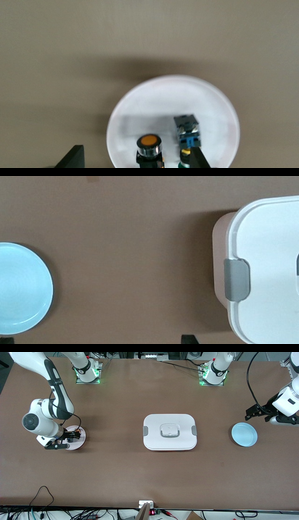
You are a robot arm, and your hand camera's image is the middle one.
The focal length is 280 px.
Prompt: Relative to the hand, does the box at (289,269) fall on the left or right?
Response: right

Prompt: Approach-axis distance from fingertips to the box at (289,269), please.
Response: 25.9 centimeters

